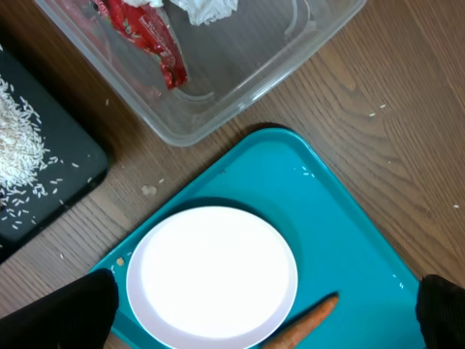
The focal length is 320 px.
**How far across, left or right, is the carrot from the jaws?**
right 3.4cm

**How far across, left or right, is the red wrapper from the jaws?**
left 10.6cm

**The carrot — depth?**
37.8cm

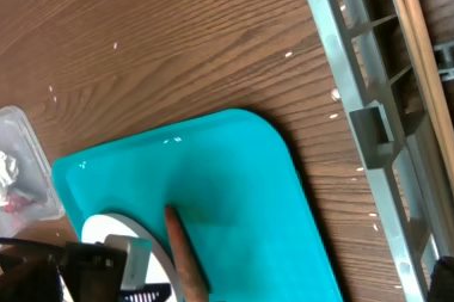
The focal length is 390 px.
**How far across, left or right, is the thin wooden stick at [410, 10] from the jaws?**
right 9.4cm

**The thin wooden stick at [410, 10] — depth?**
22.0cm

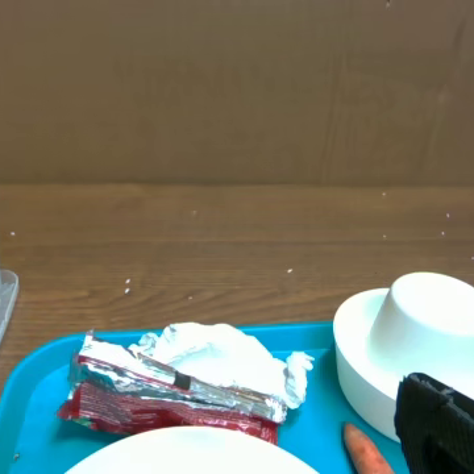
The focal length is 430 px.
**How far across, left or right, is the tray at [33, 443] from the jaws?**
left 10.0cm

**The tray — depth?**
26.3cm

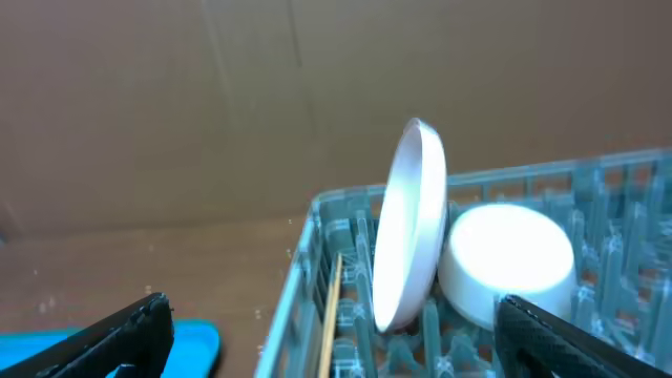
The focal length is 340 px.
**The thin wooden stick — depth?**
39.5cm

